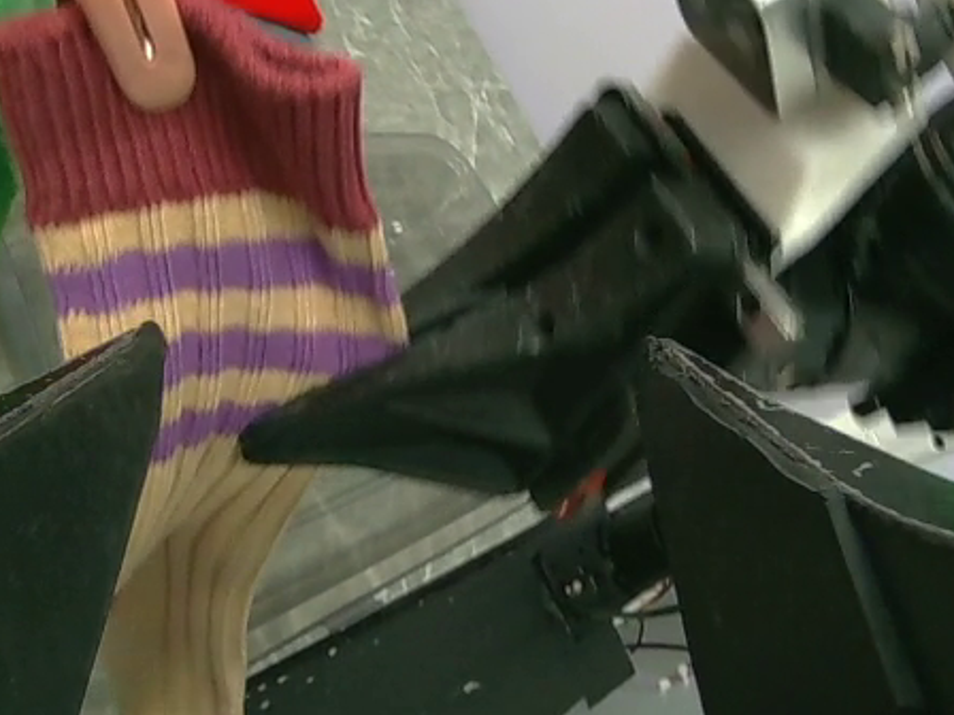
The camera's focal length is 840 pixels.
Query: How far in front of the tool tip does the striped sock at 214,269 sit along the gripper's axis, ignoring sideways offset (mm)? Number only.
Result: 27
